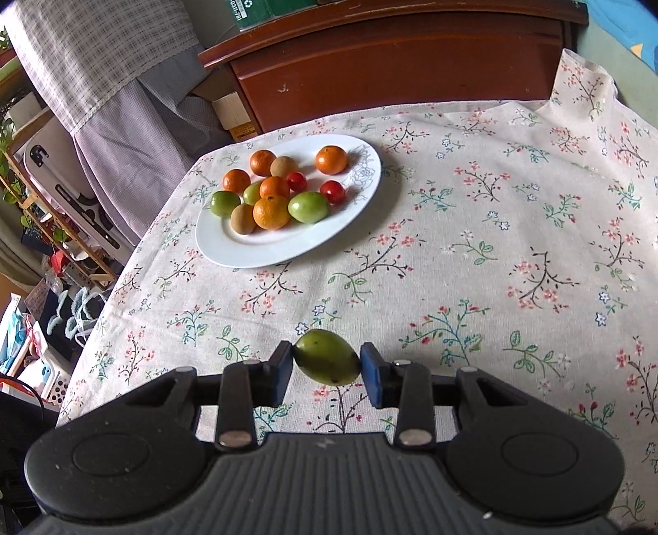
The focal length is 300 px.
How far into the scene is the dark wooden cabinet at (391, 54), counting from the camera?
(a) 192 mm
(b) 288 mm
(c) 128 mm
b

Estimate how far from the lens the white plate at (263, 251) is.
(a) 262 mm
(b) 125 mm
a

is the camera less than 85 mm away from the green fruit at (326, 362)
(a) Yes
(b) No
b

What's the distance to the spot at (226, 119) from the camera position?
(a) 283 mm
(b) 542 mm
b

